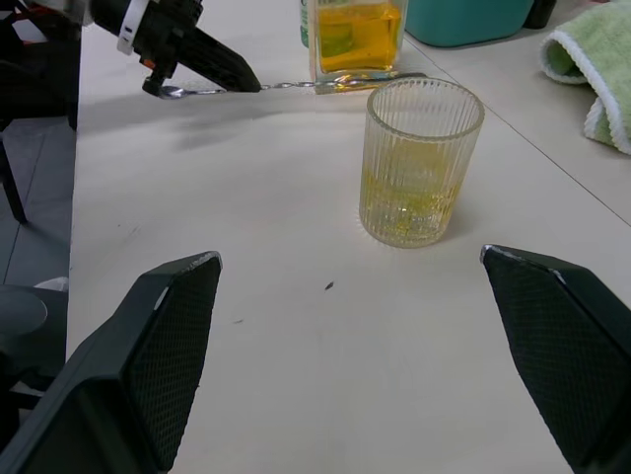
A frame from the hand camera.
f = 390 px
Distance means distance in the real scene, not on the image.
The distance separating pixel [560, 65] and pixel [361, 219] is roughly 296 mm.
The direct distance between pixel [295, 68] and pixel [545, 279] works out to 417 mm.
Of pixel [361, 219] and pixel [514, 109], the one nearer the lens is pixel [361, 219].
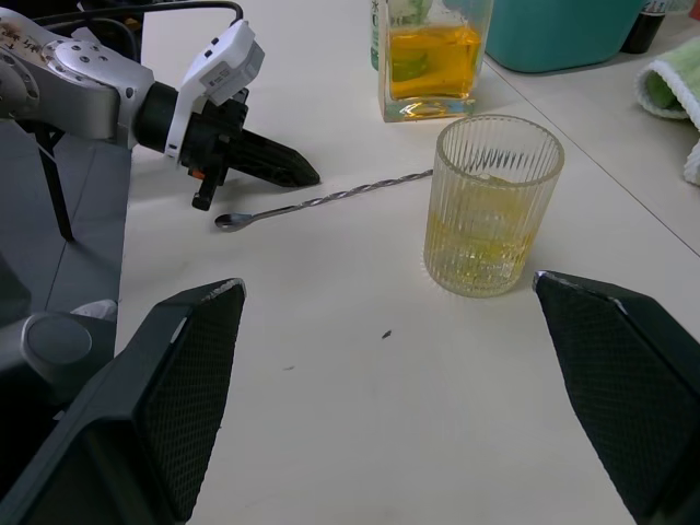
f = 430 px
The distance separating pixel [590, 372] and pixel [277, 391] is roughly 186 mm.
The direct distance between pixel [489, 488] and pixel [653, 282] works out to 180 mm.
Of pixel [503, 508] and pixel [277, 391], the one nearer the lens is pixel [503, 508].
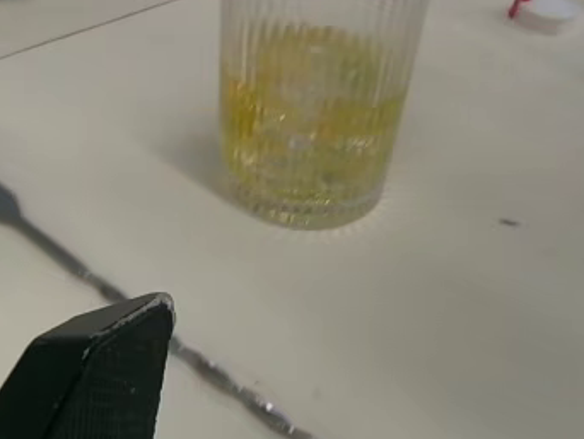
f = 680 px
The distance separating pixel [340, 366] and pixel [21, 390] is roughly 144 mm.
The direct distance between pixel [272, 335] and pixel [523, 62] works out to 244 mm.
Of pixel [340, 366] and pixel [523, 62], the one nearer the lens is pixel [340, 366].
